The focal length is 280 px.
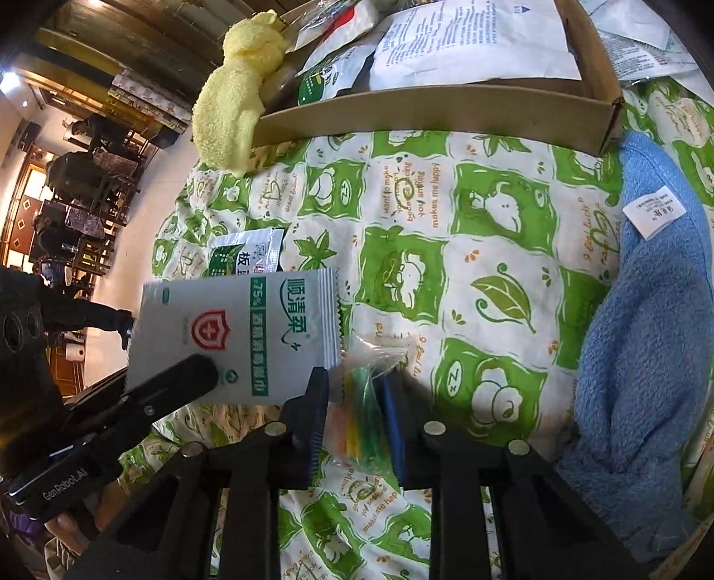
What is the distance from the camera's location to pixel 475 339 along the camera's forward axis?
0.098 m

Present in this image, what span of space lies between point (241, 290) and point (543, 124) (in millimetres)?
164

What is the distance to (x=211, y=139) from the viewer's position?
0.145 m

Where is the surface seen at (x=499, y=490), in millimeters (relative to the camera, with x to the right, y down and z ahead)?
(40, 54, 54)

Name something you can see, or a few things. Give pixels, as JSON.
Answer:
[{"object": "lit window", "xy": [36, 180]}]

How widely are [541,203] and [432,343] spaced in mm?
75

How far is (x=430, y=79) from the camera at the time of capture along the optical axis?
0.101m

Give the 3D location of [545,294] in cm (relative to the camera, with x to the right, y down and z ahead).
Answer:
(7.0, 0.1, 8.6)

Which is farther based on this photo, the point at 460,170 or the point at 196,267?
the point at 196,267

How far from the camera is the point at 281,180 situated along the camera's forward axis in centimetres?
17.2

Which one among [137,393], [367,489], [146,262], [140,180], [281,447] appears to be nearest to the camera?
[281,447]

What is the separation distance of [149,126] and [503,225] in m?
2.895

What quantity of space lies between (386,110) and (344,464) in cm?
17.6

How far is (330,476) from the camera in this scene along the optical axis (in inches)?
4.80

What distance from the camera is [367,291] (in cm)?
13.0

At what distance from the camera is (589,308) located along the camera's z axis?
7.8 centimetres

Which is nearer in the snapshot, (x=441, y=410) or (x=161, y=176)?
(x=441, y=410)

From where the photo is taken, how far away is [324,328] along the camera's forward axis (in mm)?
134
